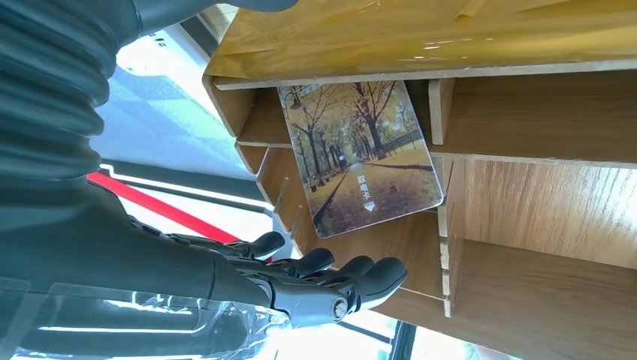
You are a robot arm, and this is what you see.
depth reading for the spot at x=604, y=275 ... 169 millimeters
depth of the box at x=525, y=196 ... 164 millimeters
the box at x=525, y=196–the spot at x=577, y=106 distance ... 76 millimeters
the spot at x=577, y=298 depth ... 169 millimeters
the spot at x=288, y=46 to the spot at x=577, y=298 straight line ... 193 millimeters
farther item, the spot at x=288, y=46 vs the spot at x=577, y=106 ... the spot at x=288, y=46
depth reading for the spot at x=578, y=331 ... 163 millimeters
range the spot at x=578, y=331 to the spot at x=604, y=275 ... 33 millimeters
